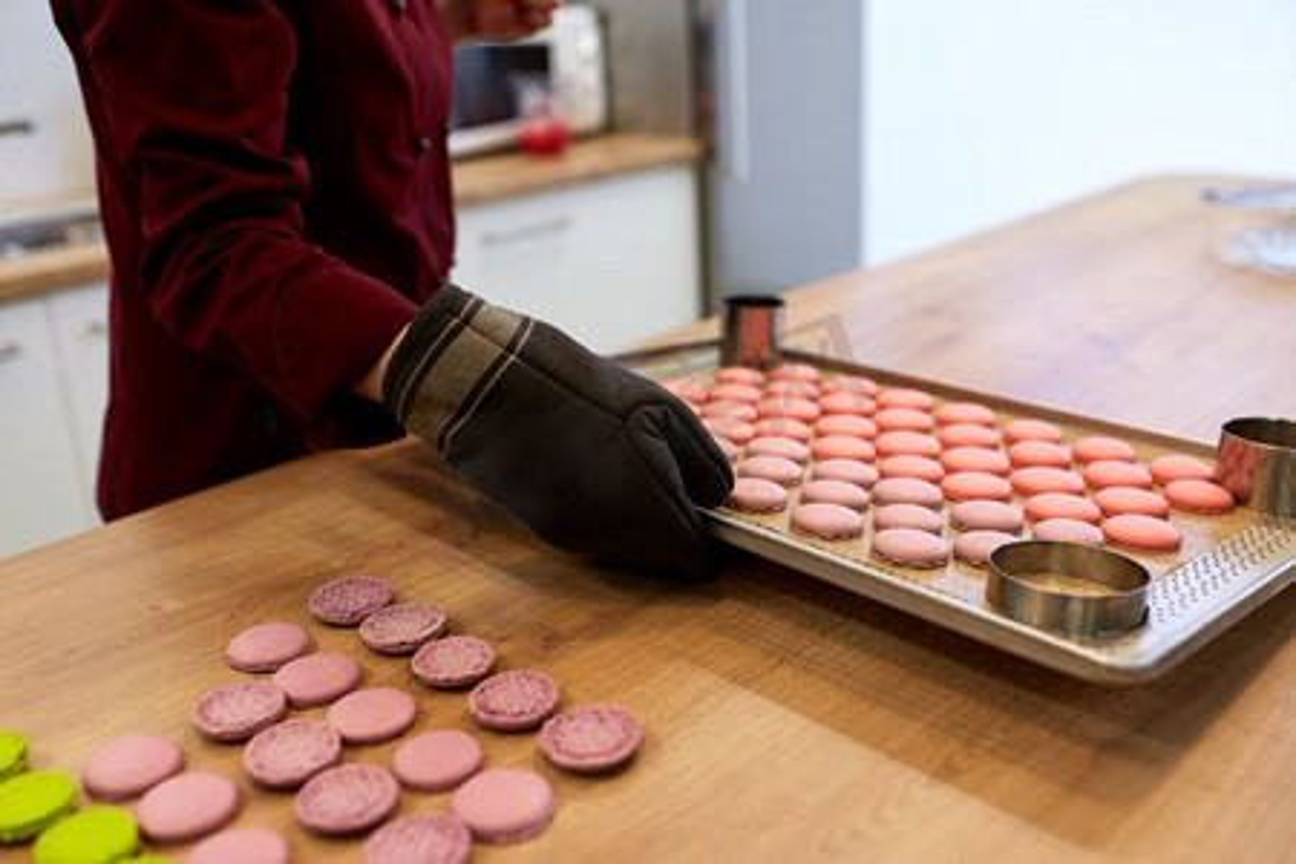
- If you stretched a string from point column 59, row 433 straight to the white kitchen cabinet at column 591, row 254, how long would it be, in meters? Leave out the unit.
= 0.95
- How far from the camera would you say the black oven mitt is, in meters? Leave out the unit.
= 1.20
- Would you say the round cookie cutter at column 1069, row 603 lies more than 1.5 m from where the camera is?
= No
- Can you measure point column 750, row 324 to the round cookie cutter at column 1069, row 603, in meters? Leave out the unit.
= 0.55
- Length of the straight line joining point column 652, row 637 and the black oven mitt at column 560, row 436, in meters? Leave out the unit.
= 0.13
- What's the z-distance of point column 853, row 165 from the camera, in meters? Leave out the unit.
= 3.02
- the depth at the white kitchen cabinet at column 591, row 254, in meters? Leave out the unit.
= 2.92
